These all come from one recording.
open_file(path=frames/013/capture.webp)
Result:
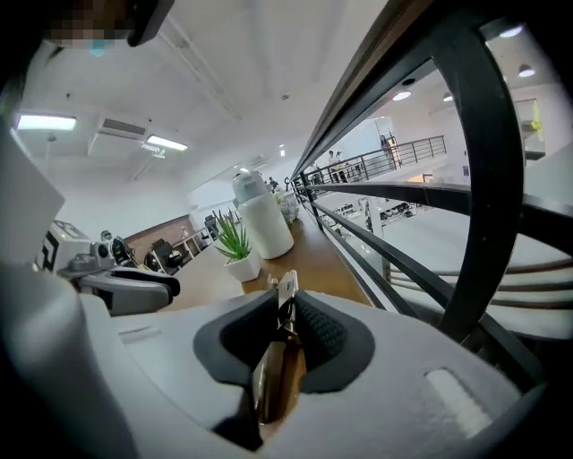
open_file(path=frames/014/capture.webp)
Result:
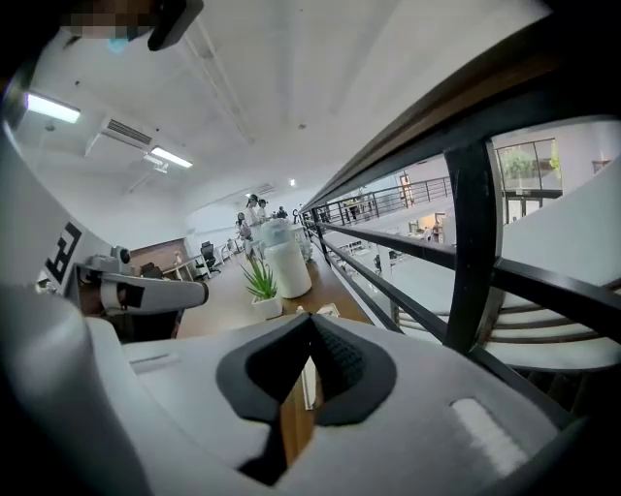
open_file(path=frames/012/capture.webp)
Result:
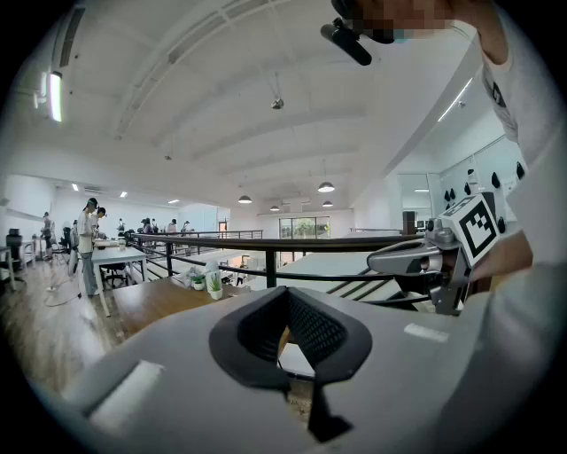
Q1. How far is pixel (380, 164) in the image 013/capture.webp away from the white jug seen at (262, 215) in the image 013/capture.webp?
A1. 481 cm

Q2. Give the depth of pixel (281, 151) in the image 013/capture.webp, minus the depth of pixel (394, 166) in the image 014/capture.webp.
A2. 358 cm

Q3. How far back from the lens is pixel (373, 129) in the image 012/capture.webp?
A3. 247 cm

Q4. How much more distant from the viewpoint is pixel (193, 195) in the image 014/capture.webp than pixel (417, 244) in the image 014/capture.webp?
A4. 349 cm

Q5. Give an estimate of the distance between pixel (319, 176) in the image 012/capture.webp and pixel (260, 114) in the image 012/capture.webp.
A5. 282 cm

